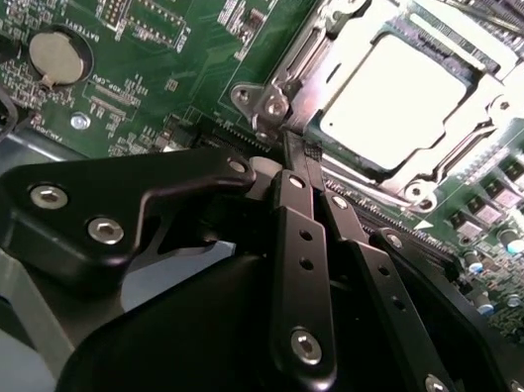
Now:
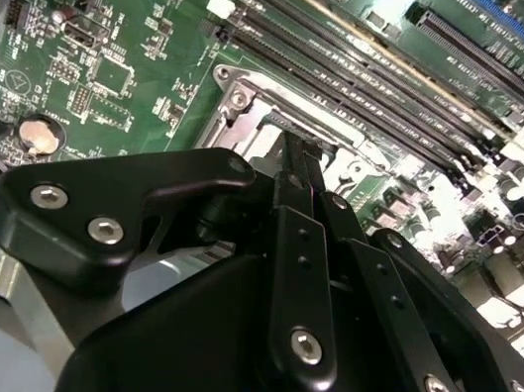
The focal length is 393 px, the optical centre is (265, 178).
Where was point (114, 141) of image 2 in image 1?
[161, 66]
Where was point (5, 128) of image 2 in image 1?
[9, 46]
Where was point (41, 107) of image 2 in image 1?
[59, 14]
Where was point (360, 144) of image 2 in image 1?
[509, 70]
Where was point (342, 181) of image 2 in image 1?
[477, 125]
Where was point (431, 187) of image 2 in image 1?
out of view
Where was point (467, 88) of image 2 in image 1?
out of view
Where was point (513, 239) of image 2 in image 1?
out of view
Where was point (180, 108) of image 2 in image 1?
[259, 14]
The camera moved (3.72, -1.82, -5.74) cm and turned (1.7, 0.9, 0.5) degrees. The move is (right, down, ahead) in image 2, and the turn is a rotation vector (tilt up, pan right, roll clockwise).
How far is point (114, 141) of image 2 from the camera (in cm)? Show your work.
In image 1: (161, 66)
Lens distortion: small
With the camera's turn undone = (161, 66) rotated by (-1.7, -0.9, -0.5) degrees = (154, 79)
Parallax in y = 79 - 141 = -62 px
Pixels from centre = 79 - 178 = -99 px
Depth = (focal length * move down - pixels from centre * move ahead) / parallax = (393 * (-1.82) - (-99) * (-5.74)) / (-62) = (-715.26 - 568.26) / (-62) = -1283.52 / (-62) = 20.7 cm
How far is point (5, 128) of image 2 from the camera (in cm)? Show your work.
In image 1: (9, 46)
Lens distortion: small
With the camera's turn undone = (9, 46) rotated by (-1.7, -0.9, -0.5) degrees = (1, 60)
Parallax in y = 60 - 128 = -68 px
Pixels from centre = 60 - 178 = -118 px
Depth = (focal length * move down - pixels from centre * move ahead) / parallax = (393 * (-1.82) - (-118) * (-5.74)) / (-68) = (-715.26 - 677.32) / (-68) = -1392.58 / (-68) = 20.5 cm
